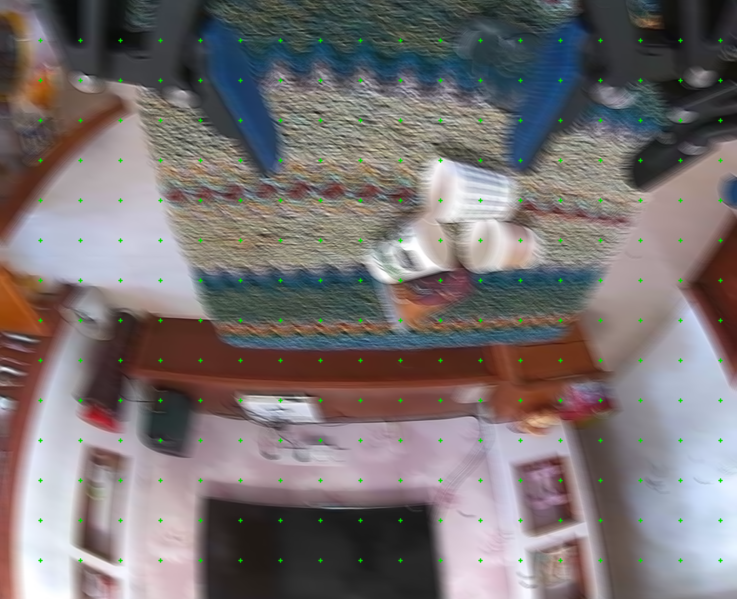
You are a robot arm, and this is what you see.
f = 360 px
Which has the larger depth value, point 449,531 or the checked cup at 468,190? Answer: point 449,531
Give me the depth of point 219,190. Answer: 0.397 m
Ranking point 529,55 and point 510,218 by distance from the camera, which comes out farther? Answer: point 510,218
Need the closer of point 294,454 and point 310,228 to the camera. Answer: point 310,228
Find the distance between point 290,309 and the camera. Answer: 0.578 m
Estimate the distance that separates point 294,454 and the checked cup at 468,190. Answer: 1.698 m
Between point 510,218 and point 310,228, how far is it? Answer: 0.263 m
